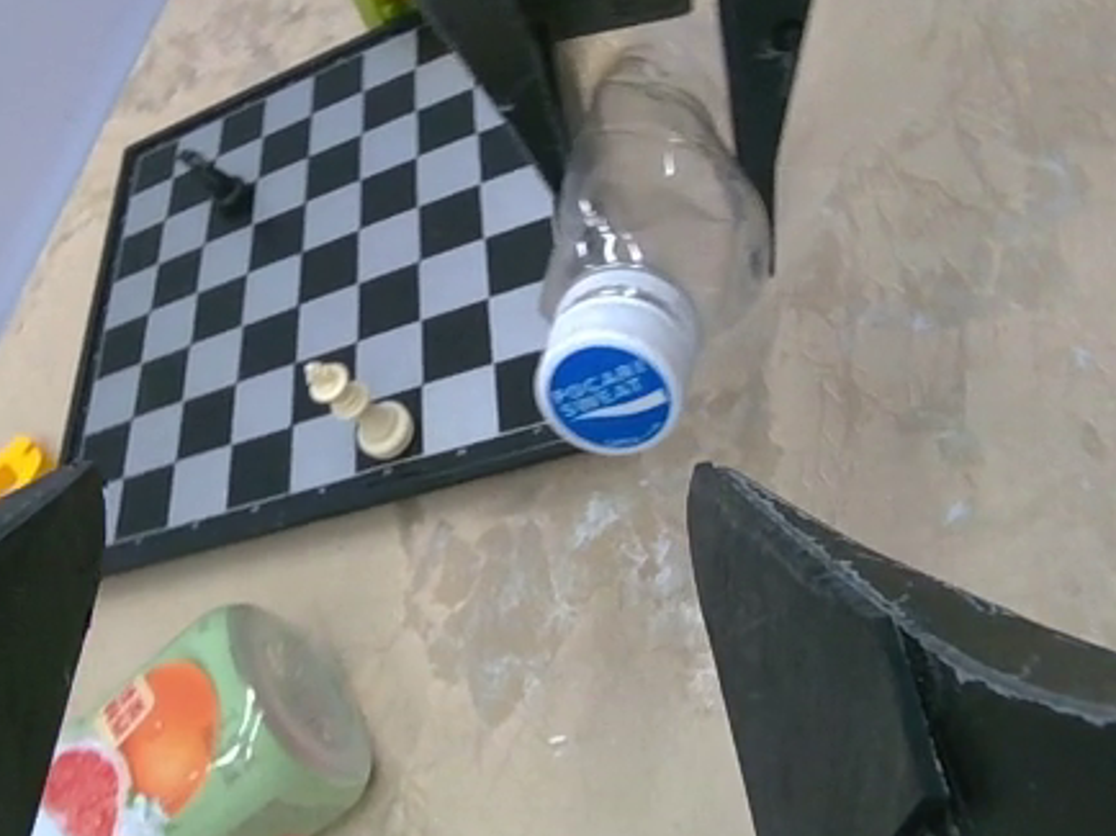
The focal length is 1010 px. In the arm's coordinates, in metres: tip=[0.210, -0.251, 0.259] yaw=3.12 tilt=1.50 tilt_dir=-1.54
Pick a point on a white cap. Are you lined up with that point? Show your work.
White cap: pixel (623, 338)
Going straight down, the gripper lands at: (796, 805)
Offset right in the picture ≈ 0.026 m (measured parallel to the ground, though from here the point appears left of the landing spot)
Offset up in the picture ≈ 0.046 m
Picture right, in the arm's axes = (cos(yaw), sin(yaw)) = (cos(3.12), sin(3.12)) = (-1.000, 0.022)
Picture up, in the arm's axes = (-sin(yaw), cos(yaw)) = (-0.022, -1.000)
Move = offset right * picture right + offset up * picture up = 0.026 * (-1.000, 0.022) + 0.046 * (-0.022, -1.000) = (-0.027, -0.045) m
Goal = tip + move = (0.210, -0.251) + (-0.027, -0.045) = (0.183, -0.296) m
Distance to move = sqrt((-0.027)^2 + (-0.045)^2) = 0.052 m
Lined up (within 0.02 m)? 0.052 >= 0.02, so no
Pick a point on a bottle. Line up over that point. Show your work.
Bottle: pixel (657, 271)
Going straight down, the gripper lands at: (796, 805)
Offset right in the picture ≈ 0.032 m (measured parallel to the ground, though from here the point appears left of the landing spot)
Offset up in the picture ≈ 0.069 m
Picture right, in the arm's axes = (cos(yaw), sin(yaw)) = (cos(3.12), sin(3.12)) = (-1.000, 0.022)
Picture up, in the arm's axes = (-sin(yaw), cos(yaw)) = (-0.022, -1.000)
Move = offset right * picture right + offset up * picture up = 0.032 * (-1.000, 0.022) + 0.069 * (-0.022, -1.000) = (-0.034, -0.068) m
Goal = tip + move = (0.210, -0.251) + (-0.034, -0.068) = (0.176, -0.319) m
Distance to move = sqrt((-0.034)^2 + (-0.068)^2) = 0.076 m
Already lined up (within 0.02 m)? 0.076 >= 0.02, so no
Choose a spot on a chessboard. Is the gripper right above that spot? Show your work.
Chessboard: pixel (384, 253)
Going straight down, the gripper lands at: (796, 805)
Offset right in the picture ≈ -0.144 m
Offset up in the picture ≈ 0.267 m
Picture right, in the arm's axes = (cos(yaw), sin(yaw)) = (cos(3.12), sin(3.12)) = (-1.000, 0.022)
Picture up, in the arm's axes = (-sin(yaw), cos(yaw)) = (-0.022, -1.000)
Move = offset right * picture right + offset up * picture up = -0.144 * (-1.000, 0.022) + 0.267 * (-0.022, -1.000) = (0.138, -0.270) m
Goal = tip + move = (0.210, -0.251) + (0.138, -0.270) = (0.348, -0.521) m
Distance to move = sqrt(0.138^2 + (-0.270)^2) = 0.303 m
Lined up (within 0.02 m)? 0.303 >= 0.02, so no
